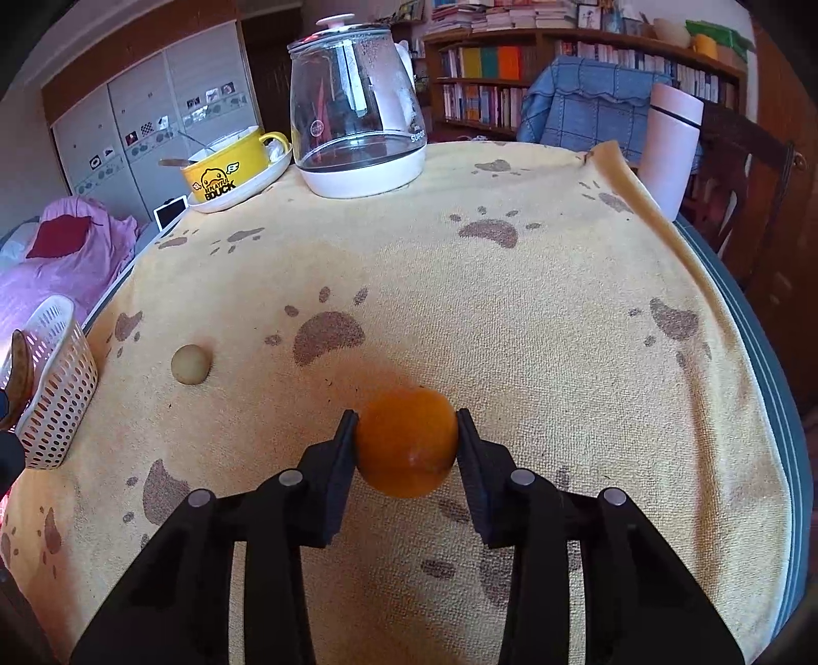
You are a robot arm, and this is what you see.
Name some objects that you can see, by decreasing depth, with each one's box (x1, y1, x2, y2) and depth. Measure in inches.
- white saucer: [188, 147, 292, 213], 13.7 in
- yellow cup: [181, 126, 289, 203], 12.7 in
- glass electric kettle: [288, 14, 426, 198], 10.4 in
- small beige ball: [171, 345, 211, 385], 6.4 in

